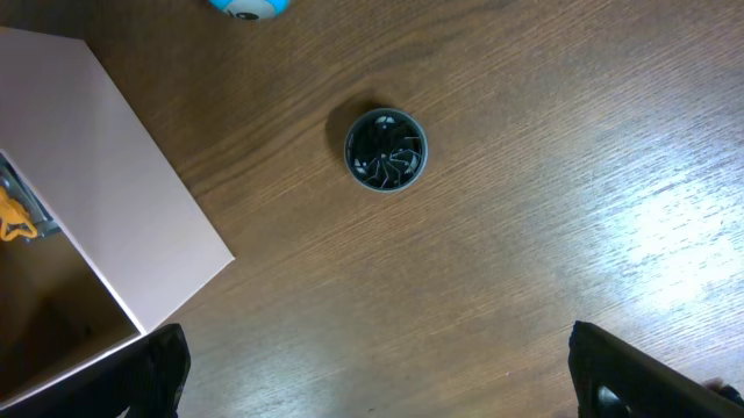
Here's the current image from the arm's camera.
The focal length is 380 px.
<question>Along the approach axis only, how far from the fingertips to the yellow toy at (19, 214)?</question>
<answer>0.126m.</answer>
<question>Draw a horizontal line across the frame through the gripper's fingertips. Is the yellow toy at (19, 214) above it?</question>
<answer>Yes.</answer>
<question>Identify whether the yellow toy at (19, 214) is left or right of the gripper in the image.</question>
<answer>Left.</answer>
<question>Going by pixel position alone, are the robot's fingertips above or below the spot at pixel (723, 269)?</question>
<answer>Below.</answer>
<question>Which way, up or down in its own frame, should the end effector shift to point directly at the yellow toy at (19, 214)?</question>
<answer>Down.</answer>
